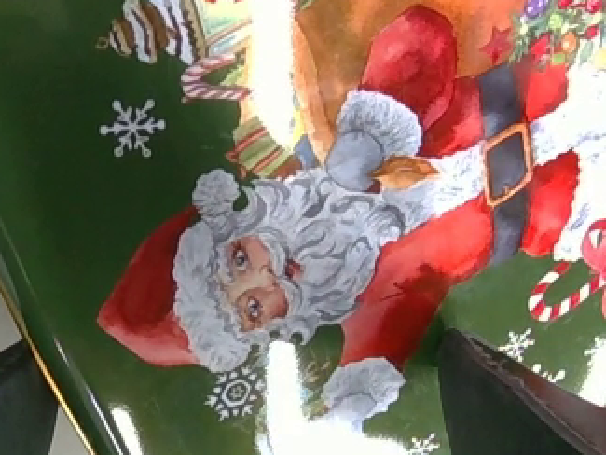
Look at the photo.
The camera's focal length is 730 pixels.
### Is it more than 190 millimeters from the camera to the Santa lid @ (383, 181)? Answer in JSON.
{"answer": false}

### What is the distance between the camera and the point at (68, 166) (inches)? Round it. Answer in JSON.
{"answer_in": 4}

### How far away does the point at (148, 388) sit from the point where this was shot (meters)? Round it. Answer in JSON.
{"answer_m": 0.12}

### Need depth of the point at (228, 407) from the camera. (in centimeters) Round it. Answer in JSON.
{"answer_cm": 13}

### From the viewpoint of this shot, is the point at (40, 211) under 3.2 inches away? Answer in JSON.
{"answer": false}

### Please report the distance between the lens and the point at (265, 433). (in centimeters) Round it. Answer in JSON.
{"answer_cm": 14}

